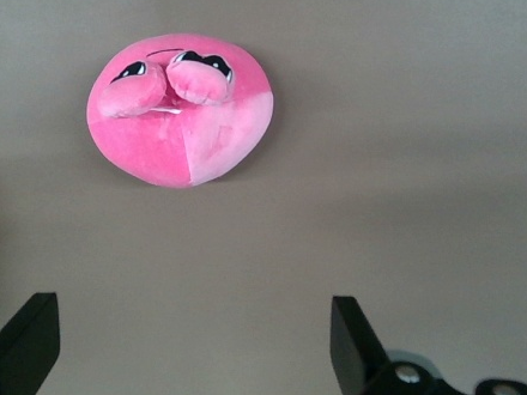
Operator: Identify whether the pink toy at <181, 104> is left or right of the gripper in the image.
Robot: Left.
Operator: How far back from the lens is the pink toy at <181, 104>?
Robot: 40.3 cm.
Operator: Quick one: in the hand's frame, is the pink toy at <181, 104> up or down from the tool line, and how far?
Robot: Up by 6.2 cm.
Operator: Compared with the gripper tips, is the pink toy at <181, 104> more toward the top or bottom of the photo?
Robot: Top.
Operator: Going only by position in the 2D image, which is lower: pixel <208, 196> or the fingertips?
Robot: The fingertips.
